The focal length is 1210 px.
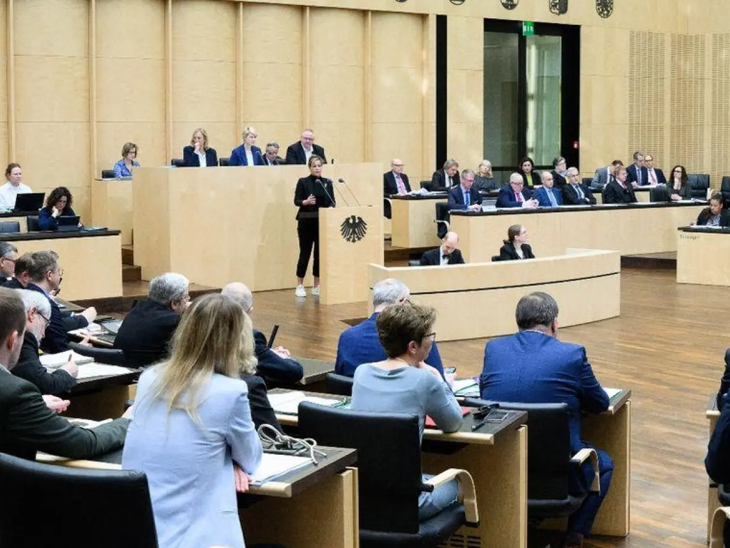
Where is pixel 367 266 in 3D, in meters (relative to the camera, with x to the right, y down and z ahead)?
(0.02, -0.08, 12.84)

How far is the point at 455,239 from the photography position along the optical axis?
35.6 feet

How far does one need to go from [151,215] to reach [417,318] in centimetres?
922

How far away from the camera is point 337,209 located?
41.2 ft

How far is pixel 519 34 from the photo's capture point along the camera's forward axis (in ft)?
65.4

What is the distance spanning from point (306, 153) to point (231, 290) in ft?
29.8

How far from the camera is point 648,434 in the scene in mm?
7169

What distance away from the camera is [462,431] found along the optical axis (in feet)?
14.0

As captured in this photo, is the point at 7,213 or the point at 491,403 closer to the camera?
the point at 491,403

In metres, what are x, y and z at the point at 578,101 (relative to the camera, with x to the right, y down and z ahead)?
(3.61, -2.91, 20.53)

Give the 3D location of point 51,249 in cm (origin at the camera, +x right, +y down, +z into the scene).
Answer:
(-305, -24, 1179)

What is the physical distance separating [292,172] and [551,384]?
895cm

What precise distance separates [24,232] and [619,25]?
12.1 metres

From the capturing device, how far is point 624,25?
818 inches

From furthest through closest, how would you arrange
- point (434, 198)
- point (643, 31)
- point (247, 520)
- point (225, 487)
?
point (643, 31) > point (434, 198) > point (247, 520) > point (225, 487)

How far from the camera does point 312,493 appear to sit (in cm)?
387

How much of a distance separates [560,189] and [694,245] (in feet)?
8.88

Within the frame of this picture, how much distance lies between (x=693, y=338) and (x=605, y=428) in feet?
18.2

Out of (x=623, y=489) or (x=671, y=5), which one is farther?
(x=671, y=5)

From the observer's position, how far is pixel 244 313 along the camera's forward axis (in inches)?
138

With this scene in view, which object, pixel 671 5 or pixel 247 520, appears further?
pixel 671 5

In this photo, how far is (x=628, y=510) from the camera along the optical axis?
537 centimetres

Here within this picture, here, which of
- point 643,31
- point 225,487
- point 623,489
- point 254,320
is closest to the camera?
point 225,487
